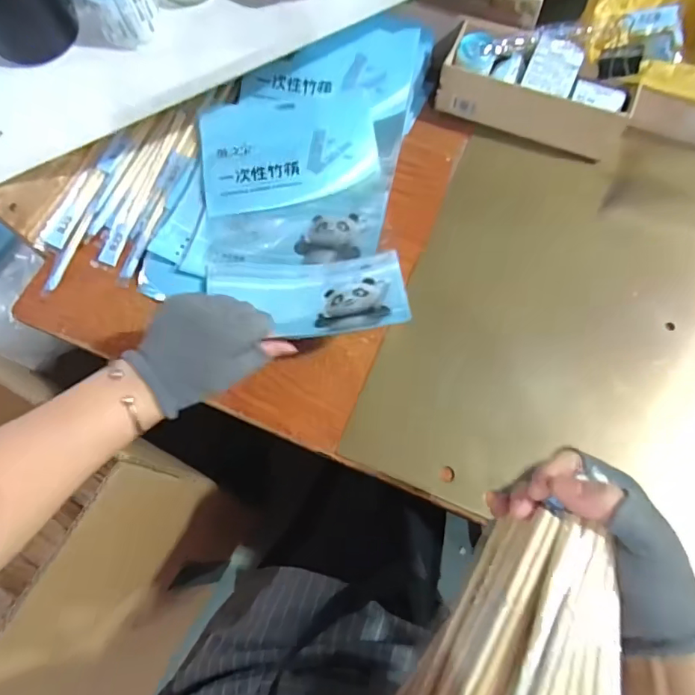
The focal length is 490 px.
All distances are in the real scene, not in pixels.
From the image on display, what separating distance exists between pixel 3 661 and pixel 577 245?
68.6 centimetres

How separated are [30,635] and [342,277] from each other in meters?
0.442

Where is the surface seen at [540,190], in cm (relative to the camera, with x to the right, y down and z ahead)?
(22.1, -18.0, 56.3)

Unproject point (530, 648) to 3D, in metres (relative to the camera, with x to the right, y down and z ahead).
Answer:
(0.096, 0.157, 0.257)

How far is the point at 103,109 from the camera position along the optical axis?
1.591ft

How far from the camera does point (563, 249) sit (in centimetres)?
55.3

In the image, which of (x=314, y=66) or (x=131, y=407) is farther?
(x=314, y=66)

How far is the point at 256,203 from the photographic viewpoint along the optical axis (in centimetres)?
54.1

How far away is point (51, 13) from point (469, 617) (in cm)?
61.4

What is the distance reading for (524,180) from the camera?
569mm

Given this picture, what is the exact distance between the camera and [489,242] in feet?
1.930

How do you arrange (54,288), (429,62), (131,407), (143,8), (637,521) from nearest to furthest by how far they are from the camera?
(637,521), (131,407), (143,8), (54,288), (429,62)

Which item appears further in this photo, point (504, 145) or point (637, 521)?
point (504, 145)

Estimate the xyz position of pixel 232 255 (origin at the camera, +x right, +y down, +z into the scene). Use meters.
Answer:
(-0.123, -0.098, 0.523)

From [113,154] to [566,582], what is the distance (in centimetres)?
59.3

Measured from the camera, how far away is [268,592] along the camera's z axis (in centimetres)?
45.0

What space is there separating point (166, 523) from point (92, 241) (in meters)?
0.336

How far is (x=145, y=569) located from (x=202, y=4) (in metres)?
0.617

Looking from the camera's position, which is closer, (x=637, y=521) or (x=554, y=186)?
(x=637, y=521)

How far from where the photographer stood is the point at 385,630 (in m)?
0.425

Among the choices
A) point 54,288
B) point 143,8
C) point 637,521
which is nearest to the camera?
point 637,521

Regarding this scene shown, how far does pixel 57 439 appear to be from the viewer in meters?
0.317

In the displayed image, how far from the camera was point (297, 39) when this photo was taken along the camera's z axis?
51.1 centimetres
